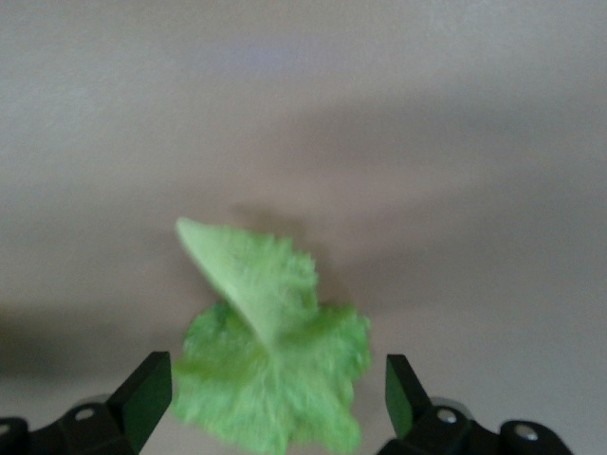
Which object has the greater depth, pixel (412, 391) or pixel (360, 308)? Answer in a sentence. -> Of pixel (412, 391) and pixel (360, 308), the camera is farther from pixel (360, 308).
Tell me the distance from the viewpoint to pixel (527, 368). No need to be exact. Answer in a sentence. -> Seen from the camera, pixel (527, 368) lies at a depth of 24cm.
Camera-wise, pixel (12, 243) or pixel (463, 403), which is closer? Answer in a sentence. -> In this photo, of pixel (12, 243) and pixel (463, 403), the one closer to the camera is pixel (12, 243).
Quick one: depth of pixel (373, 62)? No need to be exact. Tell me briefly. -> From the viewpoint of this photo, pixel (373, 62) is 17cm away.
